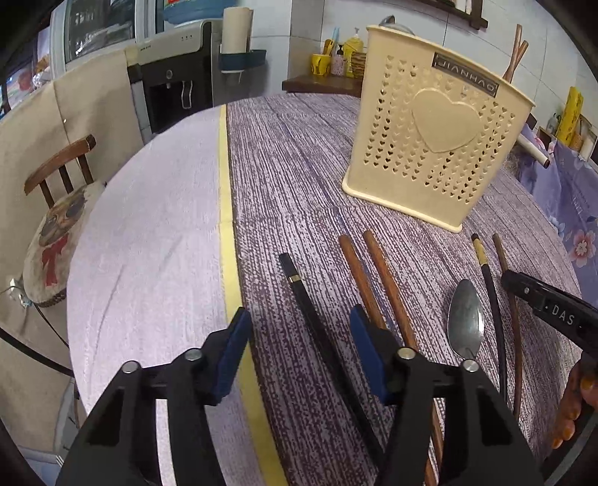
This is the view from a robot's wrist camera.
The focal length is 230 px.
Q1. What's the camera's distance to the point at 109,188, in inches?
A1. 8.0

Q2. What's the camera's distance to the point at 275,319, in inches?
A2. 5.1

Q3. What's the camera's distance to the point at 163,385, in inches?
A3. 2.3

